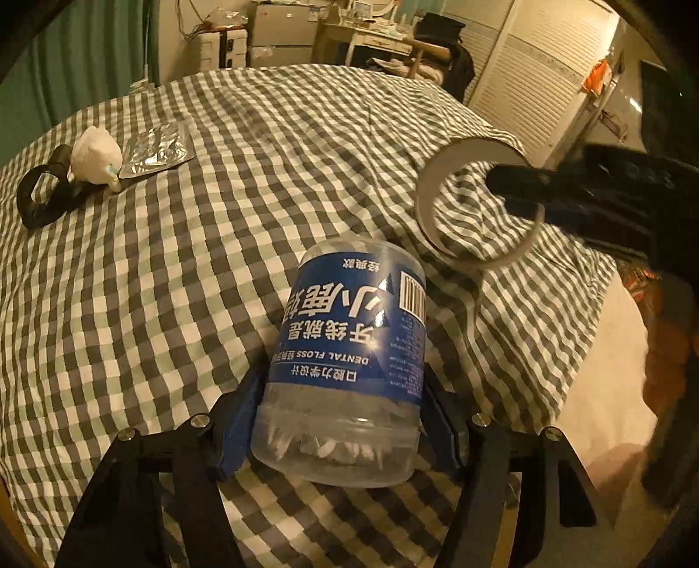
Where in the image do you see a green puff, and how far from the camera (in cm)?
Not in this picture.

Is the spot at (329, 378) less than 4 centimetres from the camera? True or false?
False.

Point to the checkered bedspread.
(218, 218)

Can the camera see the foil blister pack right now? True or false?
True.

